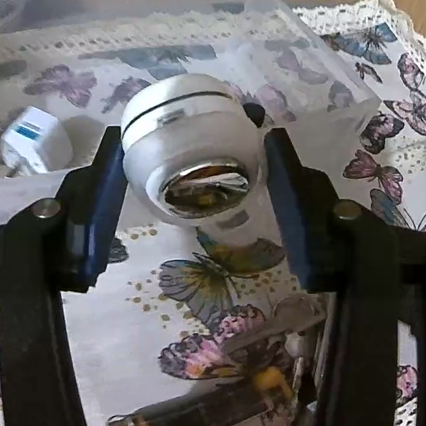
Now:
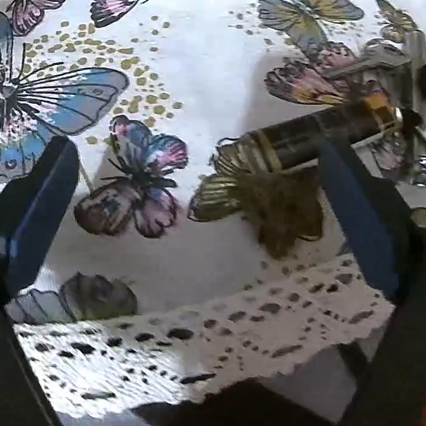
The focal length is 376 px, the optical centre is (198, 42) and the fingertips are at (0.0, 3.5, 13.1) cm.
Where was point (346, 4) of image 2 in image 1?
[265, 247]
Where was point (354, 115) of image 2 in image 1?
[241, 402]
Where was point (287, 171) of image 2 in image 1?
out of view
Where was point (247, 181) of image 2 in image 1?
out of view
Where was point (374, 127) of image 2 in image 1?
[262, 408]
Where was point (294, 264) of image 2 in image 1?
out of view
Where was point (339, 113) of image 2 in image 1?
[225, 400]
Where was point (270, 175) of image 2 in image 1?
out of view
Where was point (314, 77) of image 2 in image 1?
[212, 350]
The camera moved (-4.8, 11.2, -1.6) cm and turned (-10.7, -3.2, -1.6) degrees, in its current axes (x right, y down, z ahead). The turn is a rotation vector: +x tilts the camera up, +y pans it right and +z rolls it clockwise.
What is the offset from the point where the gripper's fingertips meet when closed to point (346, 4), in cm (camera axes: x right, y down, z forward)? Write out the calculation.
Match in image 1: (265, 247)
Lens distortion: too large to triangulate
Depth by eye ≈ 23.7 cm
Right of the camera ≈ 9.9 cm
Down from the camera ≈ -2.5 cm
Offset = (right, down, depth) - fingertips = (9.9, -2.5, 23.7) - (0.0, 3.5, 13.1) = (9.9, -6.0, 10.6) cm
Between the fingers? no
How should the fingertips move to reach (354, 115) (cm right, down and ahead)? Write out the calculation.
Match in image 1: (241, 402)
Lens distortion: too large to triangulate
Depth by eye ≈ 16.0 cm
Right of the camera ≈ 7.2 cm
Down from the camera ≈ 3.4 cm
Offset = (right, down, depth) - fingertips = (7.2, 3.4, 16.0) - (0.0, 3.5, 13.1) = (7.2, -0.1, 2.9) cm
Between the fingers? no
